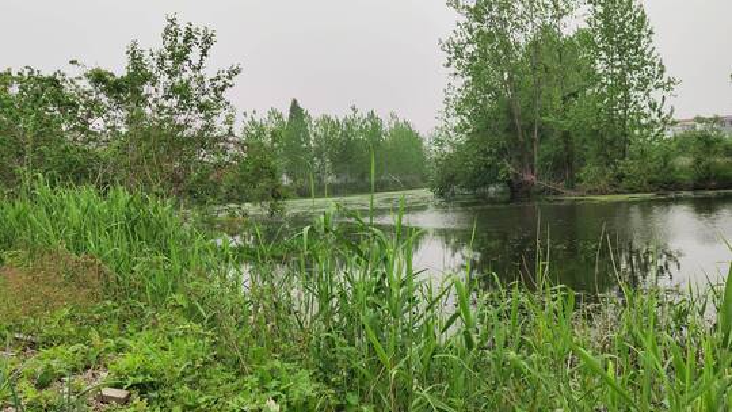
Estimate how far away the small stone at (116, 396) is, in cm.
227.9
